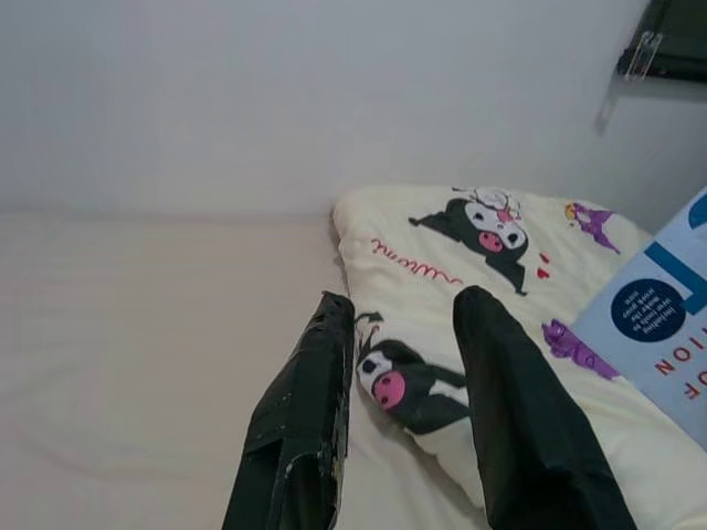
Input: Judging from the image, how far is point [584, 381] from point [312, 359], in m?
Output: 0.499 m
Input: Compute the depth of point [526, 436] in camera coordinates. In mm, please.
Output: 64 mm
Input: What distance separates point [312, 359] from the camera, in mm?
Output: 77 mm
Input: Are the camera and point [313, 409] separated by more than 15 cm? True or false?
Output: false
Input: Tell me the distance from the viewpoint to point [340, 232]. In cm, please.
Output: 71.9 cm
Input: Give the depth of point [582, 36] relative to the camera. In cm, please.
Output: 81.2 cm
